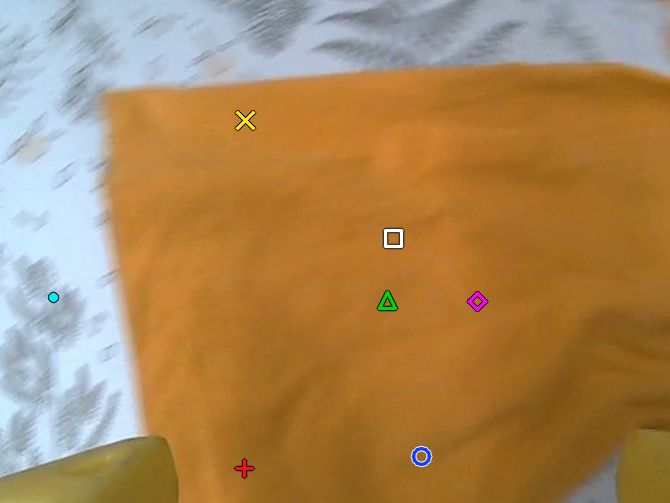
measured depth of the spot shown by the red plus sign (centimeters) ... 18.2
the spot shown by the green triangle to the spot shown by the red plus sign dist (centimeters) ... 7.1
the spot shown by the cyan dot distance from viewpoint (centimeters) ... 19.9
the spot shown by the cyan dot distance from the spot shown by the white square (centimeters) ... 11.6
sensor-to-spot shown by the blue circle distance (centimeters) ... 19.2
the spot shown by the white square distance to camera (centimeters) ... 20.7
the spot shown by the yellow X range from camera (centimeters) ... 20.7
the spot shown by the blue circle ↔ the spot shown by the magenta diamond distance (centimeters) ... 5.7
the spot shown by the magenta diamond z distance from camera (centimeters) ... 20.7
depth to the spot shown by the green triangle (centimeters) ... 20.2
